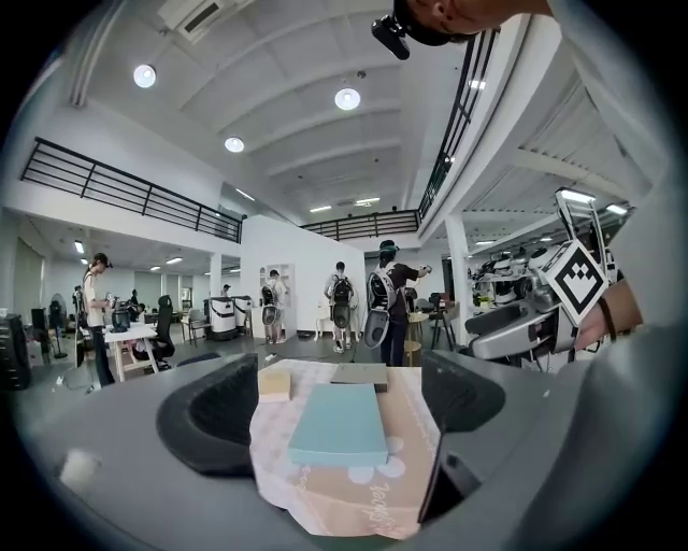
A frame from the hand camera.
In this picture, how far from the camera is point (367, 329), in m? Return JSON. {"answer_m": 1.820}
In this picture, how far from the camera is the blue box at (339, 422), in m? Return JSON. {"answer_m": 0.360}
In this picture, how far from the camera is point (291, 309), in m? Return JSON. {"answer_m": 3.957}
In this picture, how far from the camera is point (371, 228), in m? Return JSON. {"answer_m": 5.464}
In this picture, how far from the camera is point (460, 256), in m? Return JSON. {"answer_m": 2.429}
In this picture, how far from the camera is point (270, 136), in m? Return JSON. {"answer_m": 4.033}
